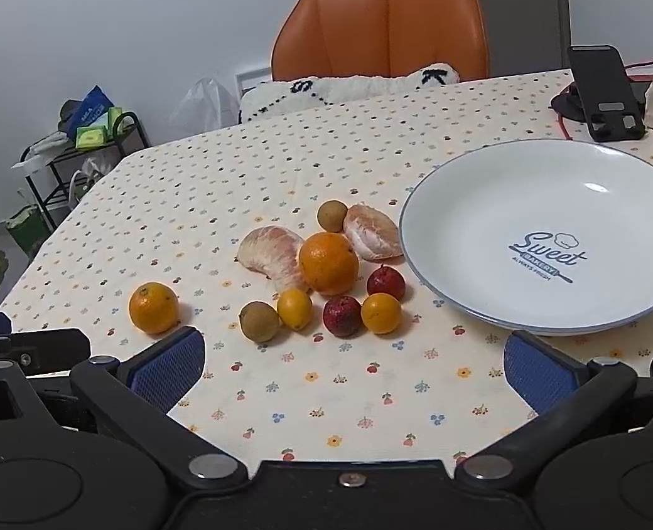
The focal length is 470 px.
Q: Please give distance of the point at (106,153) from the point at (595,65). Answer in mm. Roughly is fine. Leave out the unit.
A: 1923
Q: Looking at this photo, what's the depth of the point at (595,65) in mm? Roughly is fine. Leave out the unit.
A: 405
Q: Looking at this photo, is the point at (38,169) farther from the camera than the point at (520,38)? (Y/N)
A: Y
